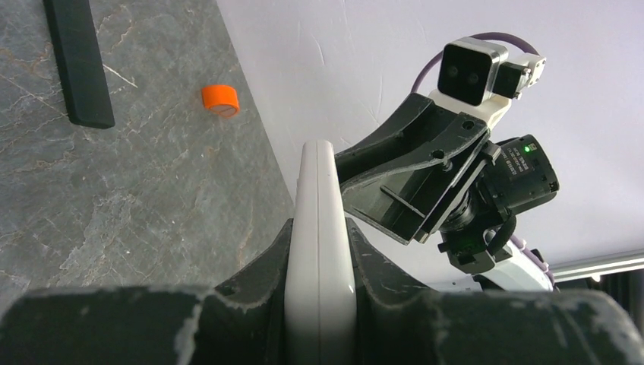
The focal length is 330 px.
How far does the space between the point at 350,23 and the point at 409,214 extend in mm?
563

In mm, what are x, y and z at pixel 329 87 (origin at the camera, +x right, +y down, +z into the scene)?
(4, -211, 719)

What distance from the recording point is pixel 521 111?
2.263 ft

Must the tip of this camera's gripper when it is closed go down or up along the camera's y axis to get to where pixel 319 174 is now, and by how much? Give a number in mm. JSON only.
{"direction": "up", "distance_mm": 22}

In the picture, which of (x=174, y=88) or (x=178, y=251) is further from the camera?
(x=174, y=88)

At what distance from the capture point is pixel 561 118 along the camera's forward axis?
684mm

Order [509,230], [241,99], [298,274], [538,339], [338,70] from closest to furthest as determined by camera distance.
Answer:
[538,339] < [298,274] < [509,230] < [241,99] < [338,70]

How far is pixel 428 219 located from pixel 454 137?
6.1 cm

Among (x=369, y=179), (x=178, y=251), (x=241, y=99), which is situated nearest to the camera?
(x=369, y=179)

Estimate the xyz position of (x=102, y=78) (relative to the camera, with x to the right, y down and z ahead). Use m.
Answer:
(-0.214, -0.100, 0.309)

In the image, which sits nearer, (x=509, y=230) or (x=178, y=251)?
(x=509, y=230)

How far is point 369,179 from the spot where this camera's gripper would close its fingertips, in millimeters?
55

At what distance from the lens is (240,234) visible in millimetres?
509

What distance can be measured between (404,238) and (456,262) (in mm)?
142

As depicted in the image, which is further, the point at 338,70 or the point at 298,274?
the point at 338,70

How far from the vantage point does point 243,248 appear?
505 mm

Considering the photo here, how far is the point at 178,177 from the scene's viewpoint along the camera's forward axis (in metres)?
0.397

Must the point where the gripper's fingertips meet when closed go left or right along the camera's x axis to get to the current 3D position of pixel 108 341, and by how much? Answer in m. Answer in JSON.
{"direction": "left", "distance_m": 0.019}

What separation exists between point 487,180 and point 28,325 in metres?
0.306

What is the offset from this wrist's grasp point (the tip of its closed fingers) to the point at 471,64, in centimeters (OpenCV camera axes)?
(11.1, -10.8, 9.6)

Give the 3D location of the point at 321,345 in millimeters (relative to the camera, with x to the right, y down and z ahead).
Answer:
(-1, 35, 71)

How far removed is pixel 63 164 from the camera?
0.863 ft

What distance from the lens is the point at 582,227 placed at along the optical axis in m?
0.766

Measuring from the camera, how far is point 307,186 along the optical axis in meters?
0.121

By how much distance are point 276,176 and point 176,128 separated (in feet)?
1.057

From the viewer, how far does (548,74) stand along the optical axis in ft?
2.157

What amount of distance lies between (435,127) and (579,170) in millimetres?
670
